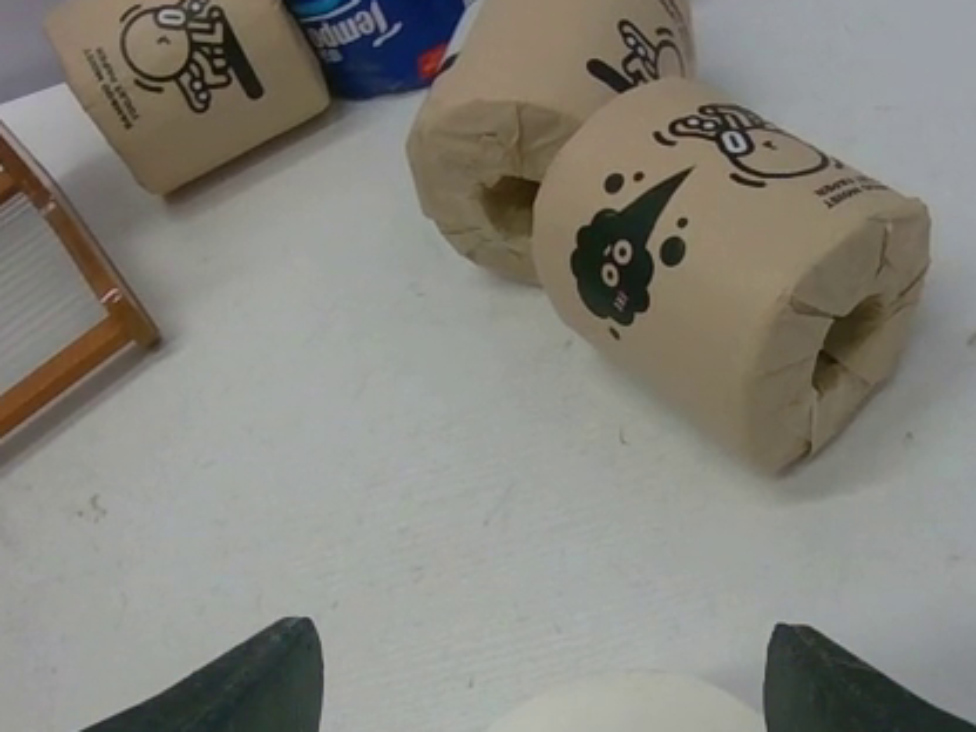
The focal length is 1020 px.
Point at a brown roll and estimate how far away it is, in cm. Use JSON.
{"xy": [184, 50], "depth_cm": 50.2}
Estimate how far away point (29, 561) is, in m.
0.475
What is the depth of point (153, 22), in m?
0.498
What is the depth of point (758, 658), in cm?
36.2
